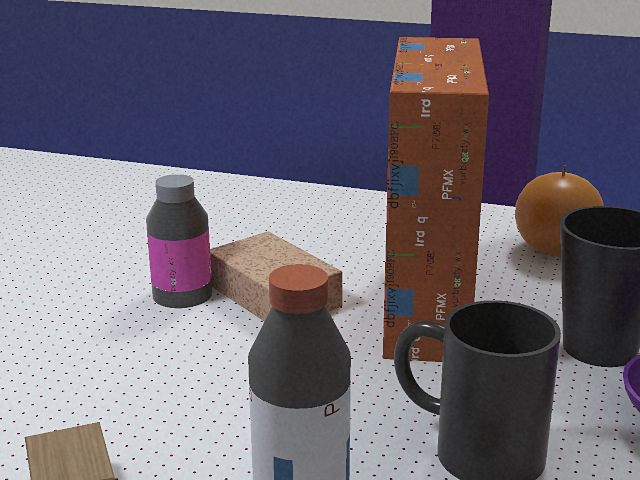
From the look of it, the box seen at (433, 185) is 63.9 cm from the camera.
The box seen at (433, 185) and the bottle seen at (299, 383) sit about 21.3 cm from each other.
Comparing how far the cup seen at (601, 284) and the mug seen at (489, 388) are from the camera, the farther is the cup.
In the comparison between the bottle seen at (299, 383) and point (465, 290), the closer to the camera is the bottle seen at (299, 383).
Between point (39, 97) and point (537, 408), the more distant from the lens is point (39, 97).
The estimated depth of point (551, 297) from the camera is 78.6 cm.
